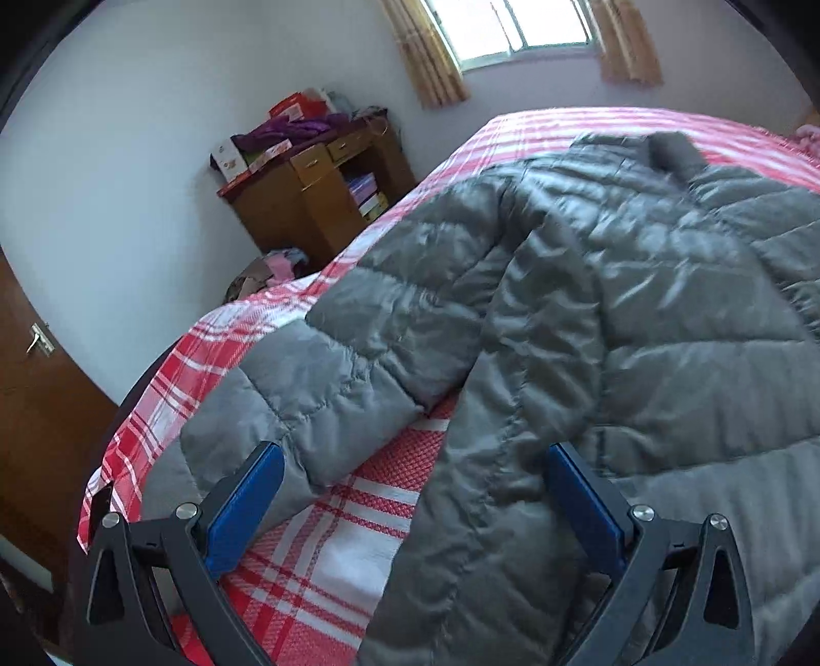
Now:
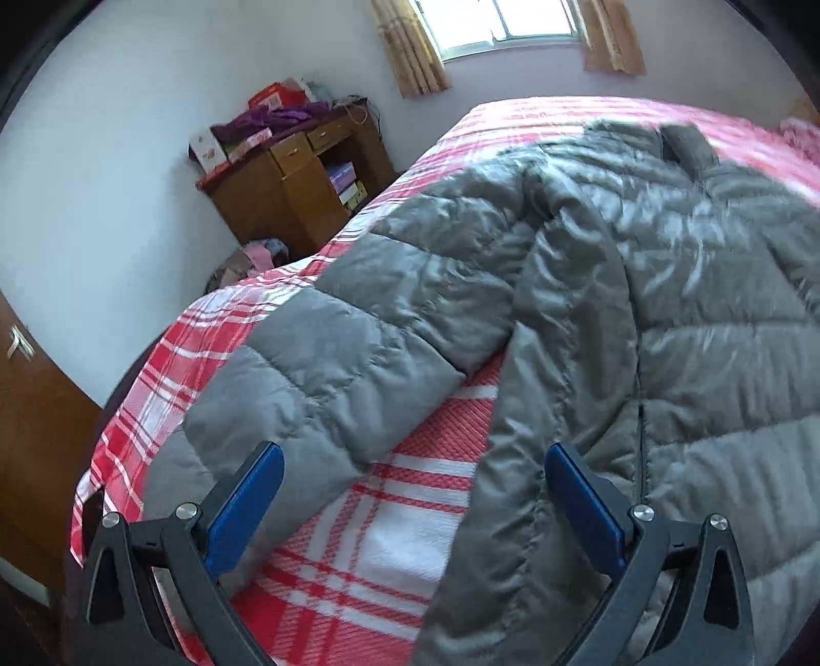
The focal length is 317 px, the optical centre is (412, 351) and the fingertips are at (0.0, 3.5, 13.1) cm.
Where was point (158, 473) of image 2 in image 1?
[156, 477]
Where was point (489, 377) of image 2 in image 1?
[450, 411]
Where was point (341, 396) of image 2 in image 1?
[307, 423]
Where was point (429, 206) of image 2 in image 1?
[410, 234]
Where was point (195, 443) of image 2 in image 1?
[186, 454]
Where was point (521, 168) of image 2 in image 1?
[498, 188]
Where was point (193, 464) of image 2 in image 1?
[184, 473]
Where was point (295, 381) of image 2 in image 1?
[272, 406]
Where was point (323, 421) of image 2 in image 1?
[289, 444]
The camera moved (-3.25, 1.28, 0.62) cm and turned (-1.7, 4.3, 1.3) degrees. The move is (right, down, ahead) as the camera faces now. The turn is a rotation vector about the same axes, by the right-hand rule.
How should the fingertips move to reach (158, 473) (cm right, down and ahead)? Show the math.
Same point in image 1: (156, 477)
Lens distortion: too large to triangulate
Depth by eye ~ 14.5 cm
Right of the camera ~ -16.6 cm
Down from the camera ~ 7.9 cm
From the fingertips = (right, down, depth) - fingertips = (-16.6, 7.9, 14.5) - (0.0, 3.5, 13.1) = (-16.6, 4.4, 1.4) cm
Is that point where the fingertips would close? no
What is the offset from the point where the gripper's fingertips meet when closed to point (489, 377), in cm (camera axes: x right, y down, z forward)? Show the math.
Same point in image 1: (450, 411)
Lens distortion: small
Without the rotation = (450, 411) rotated by (1.7, -4.3, -1.3) degrees = (427, 400)
Disparity in x = 427 - 489 = -62 px
Pixels from centre = 427 - 412 = 15 px
Depth = (focal length * move right - pixels from centre * move ahead) / disparity = (317 * (-3.25) - 15 * 0.62) / (-62) = (-1030.25 - 9.3) / (-62) = -1039.55 / (-62) = 16.8 cm
Right of the camera = (x - centre x) * depth / focal length = (489 - 412) * 16.8 / 317 = 4.1 cm
Down from the camera = (y - centre y) * depth / focal length = (377 - 351) * 16.8 / 317 = 1.4 cm
From the fingertips = (right, down, depth) - fingertips = (4.1, 1.4, 16.8) - (0.0, 3.5, 13.1) = (4.1, -2.1, 3.7) cm
Is that point where the fingertips would close? no
